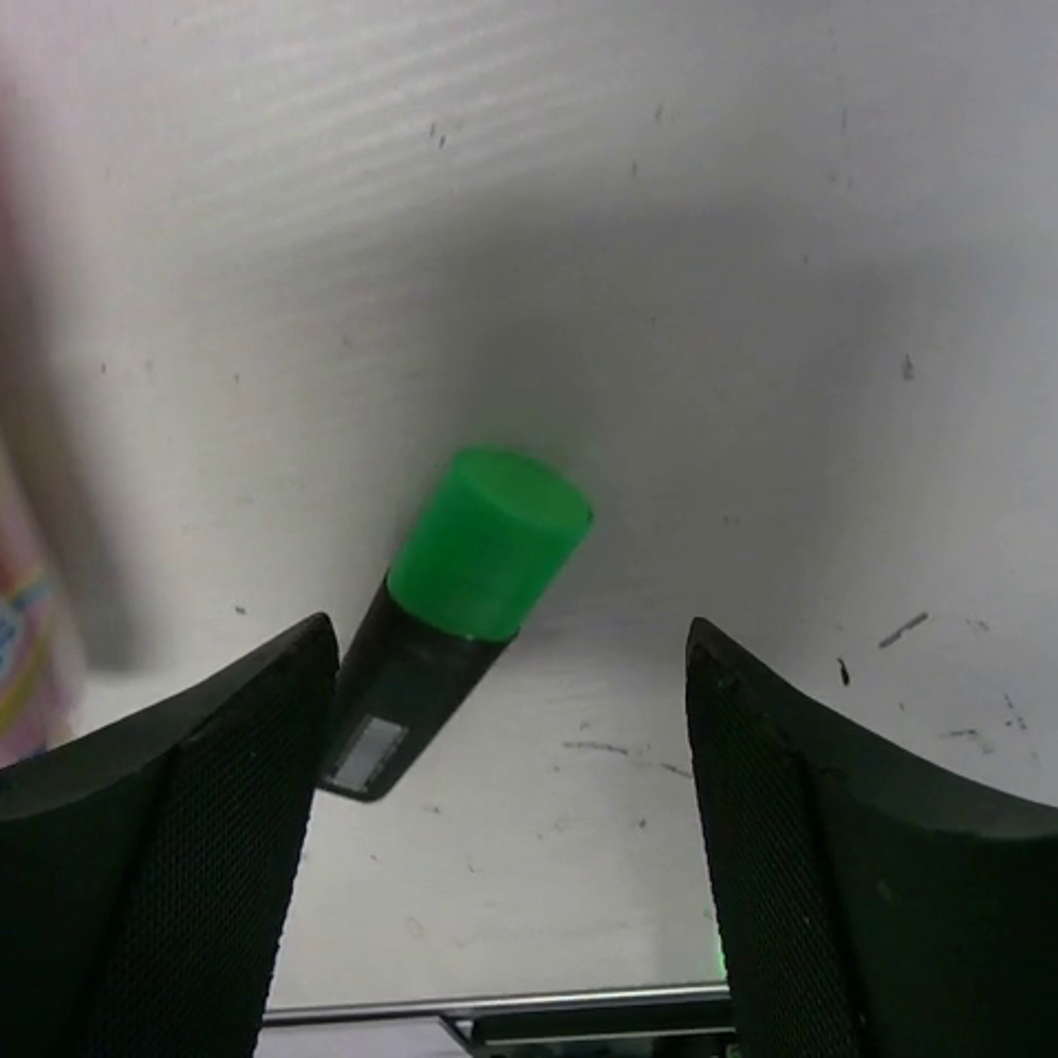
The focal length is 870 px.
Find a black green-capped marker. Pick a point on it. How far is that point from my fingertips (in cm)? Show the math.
Where the fingertips would meet: pixel (508, 638), depth ~ 14.9 cm
Black green-capped marker: pixel (503, 523), depth ~ 14.5 cm
Ahead = object depth - fingertip depth = 14.5 - 14.9 = -0.4 cm
Right of the fingertips ~ -0.1 cm
Down from the fingertips ~ -2.0 cm
Distance = sqrt(ahead**2 + right**2 + down**2) = sqrt((-0.4)**2 + (-0.1)**2 + (-2.0)**2) = 2.0 cm
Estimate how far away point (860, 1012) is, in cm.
7.0
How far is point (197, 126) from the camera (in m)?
0.117
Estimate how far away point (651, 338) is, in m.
0.136
